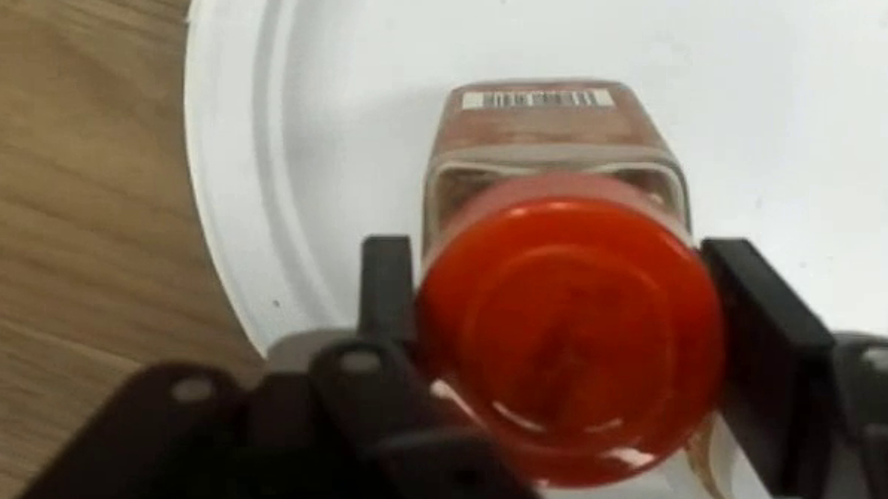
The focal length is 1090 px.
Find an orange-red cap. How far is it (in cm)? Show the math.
Pixel: (571, 337)
Edge pixels: (463, 209), (687, 437)
Size in the image = sqrt((687 - 463)**2 + (437 - 209)**2) = 320 px
Physical size ~ 4.4 cm
Depth = focal length * physical size / size in the image = 1090 * 4.4 / 320 = 15.0 cm
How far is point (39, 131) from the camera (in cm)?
27.6
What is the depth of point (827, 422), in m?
0.121
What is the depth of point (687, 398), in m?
0.151
